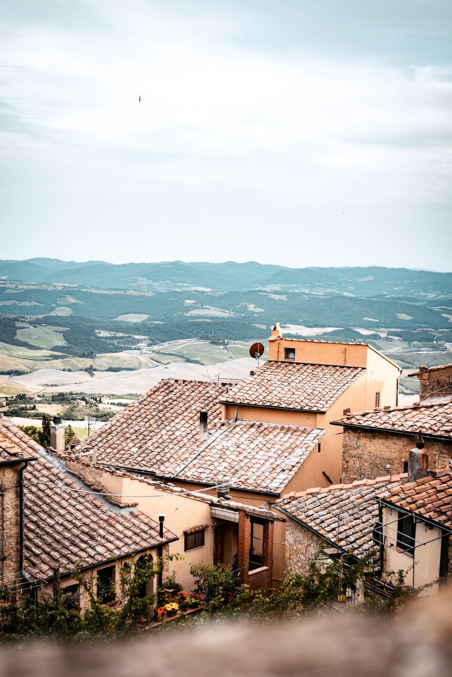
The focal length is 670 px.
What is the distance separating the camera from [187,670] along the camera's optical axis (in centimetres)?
87

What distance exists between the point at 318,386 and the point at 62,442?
7.18 m

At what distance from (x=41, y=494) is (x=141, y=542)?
2295mm

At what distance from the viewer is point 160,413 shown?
20656 mm

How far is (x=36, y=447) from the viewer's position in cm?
1388

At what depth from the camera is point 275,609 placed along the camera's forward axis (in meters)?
6.83

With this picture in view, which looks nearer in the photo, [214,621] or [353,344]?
[214,621]

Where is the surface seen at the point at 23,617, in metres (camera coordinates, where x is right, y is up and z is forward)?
(-2.81, -3.87, 9.27)

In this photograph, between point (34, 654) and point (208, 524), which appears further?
point (208, 524)

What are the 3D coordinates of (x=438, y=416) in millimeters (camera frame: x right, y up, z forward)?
(4469, -1642, 14055)

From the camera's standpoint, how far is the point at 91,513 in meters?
13.2

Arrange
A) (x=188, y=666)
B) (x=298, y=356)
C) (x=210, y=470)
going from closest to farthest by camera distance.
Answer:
(x=188, y=666), (x=210, y=470), (x=298, y=356)

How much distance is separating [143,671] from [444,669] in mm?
381

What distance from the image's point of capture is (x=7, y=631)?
8.88 meters

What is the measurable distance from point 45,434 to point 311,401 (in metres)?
12.5

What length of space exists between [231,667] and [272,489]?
14.9 metres

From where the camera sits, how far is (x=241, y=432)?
60.8ft

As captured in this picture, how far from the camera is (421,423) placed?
14.0m

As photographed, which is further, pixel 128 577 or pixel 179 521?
pixel 179 521

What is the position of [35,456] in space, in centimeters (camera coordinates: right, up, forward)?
(-295, -183, 1034)

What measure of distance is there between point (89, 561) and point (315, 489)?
439 cm

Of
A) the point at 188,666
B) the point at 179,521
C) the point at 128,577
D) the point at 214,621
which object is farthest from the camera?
the point at 179,521

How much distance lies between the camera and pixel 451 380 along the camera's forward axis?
60.7 feet
